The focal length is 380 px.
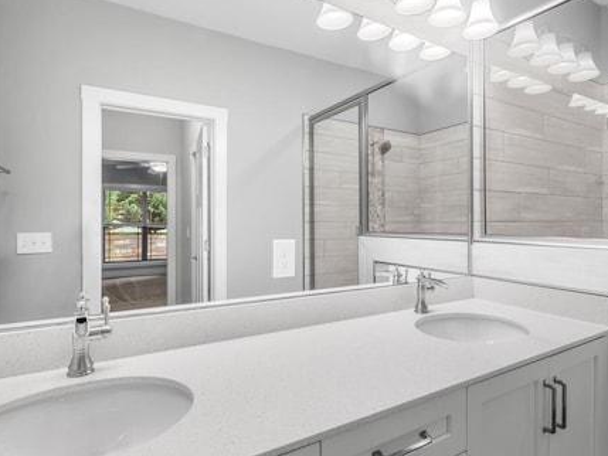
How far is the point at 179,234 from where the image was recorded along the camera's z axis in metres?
1.15

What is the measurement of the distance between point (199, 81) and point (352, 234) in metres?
0.80

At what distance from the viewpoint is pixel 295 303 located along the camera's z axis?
1330 mm

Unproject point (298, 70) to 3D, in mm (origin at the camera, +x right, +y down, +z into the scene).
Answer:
(-18, -575, 1373)

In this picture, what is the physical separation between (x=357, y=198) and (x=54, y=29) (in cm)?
112

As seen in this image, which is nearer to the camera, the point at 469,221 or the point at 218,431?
the point at 218,431

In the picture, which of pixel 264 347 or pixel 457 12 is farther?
pixel 457 12

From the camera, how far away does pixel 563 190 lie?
2.13 meters

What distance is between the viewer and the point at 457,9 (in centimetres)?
159

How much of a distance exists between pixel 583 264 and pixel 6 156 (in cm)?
187

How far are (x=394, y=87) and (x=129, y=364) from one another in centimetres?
145

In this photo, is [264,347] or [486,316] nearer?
[264,347]

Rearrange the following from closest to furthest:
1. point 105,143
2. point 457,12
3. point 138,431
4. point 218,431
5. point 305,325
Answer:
point 218,431
point 138,431
point 105,143
point 305,325
point 457,12

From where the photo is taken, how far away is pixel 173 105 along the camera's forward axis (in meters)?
1.14

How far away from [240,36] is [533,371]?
1.37m

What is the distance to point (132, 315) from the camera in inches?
42.0

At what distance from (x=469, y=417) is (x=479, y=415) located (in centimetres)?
5

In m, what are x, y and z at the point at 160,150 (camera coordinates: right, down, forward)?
(-0.42, -0.23, 1.12)

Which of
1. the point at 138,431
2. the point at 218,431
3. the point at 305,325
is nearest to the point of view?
the point at 218,431

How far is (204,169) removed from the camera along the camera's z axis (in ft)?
3.92

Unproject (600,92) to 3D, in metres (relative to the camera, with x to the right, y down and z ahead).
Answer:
(1.70, -0.77, 2.12)

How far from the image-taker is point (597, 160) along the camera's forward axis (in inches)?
83.3

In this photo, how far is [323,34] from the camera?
1435 millimetres
